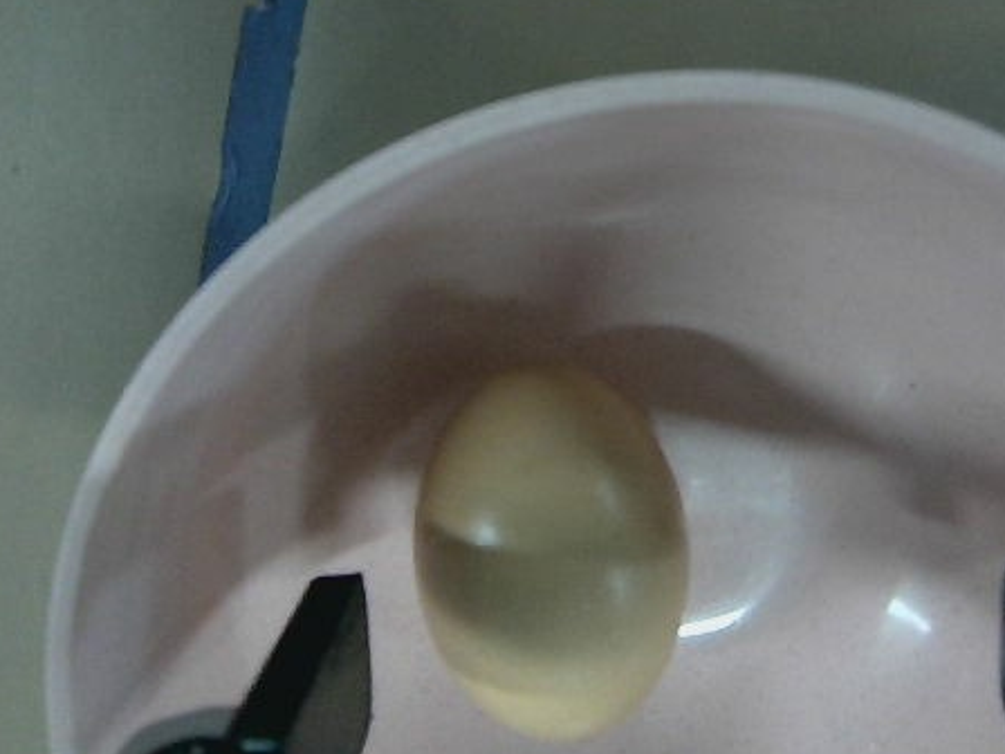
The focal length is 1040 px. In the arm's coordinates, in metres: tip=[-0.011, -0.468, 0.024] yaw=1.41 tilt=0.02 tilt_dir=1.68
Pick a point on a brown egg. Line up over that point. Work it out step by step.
Brown egg: pixel (550, 582)
Where the gripper would land: (676, 599)
Error right in the image ≈ -0.019 m
Error up in the image ≈ 0.008 m
Image right, in the arm's axes = (cos(yaw), sin(yaw)) = (cos(1.41), sin(1.41)) = (0.160, 0.987)
Image up, in the arm's axes = (-sin(yaw), cos(yaw)) = (-0.987, 0.160)
Move = error right × image right + error up × image up = -0.019 × (0.160, 0.987) + 0.008 × (-0.987, 0.160) = (-0.011, -0.017) m
New position = tip + move = (-0.011, -0.468) + (-0.011, -0.017) = (-0.022, -0.485) m
Distance to move = √((-0.011)² + (-0.017)²) = 0.02025 m
Lined up before moving (within 0.02 m)? 0.02025 ≥ 0.02, so no
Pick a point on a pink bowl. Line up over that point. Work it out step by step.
Pink bowl: pixel (880, 268)
Where the gripper would land: (676, 599)
Error right in the image ≈ 0.031 m
Error up in the image ≈ 0.051 m
Image right, in the arm's axes = (cos(yaw), sin(yaw)) = (cos(1.41), sin(1.41)) = (0.160, 0.987)
Image up, in the arm's axes = (-sin(yaw), cos(yaw)) = (-0.987, 0.160)
Move = error right × image right + error up × image up = 0.031 × (0.160, 0.987) + 0.051 × (-0.987, 0.160) = (-0.045, 0.039) m
New position = tip + move = (-0.011, -0.468) + (-0.045, 0.039) = (-0.056, -0.429) m
Distance to move = √((-0.045)² + 0.039²) = 0.060 m
Lined up before moving (within 0.02 m)? 0.060 ≥ 0.02, so no
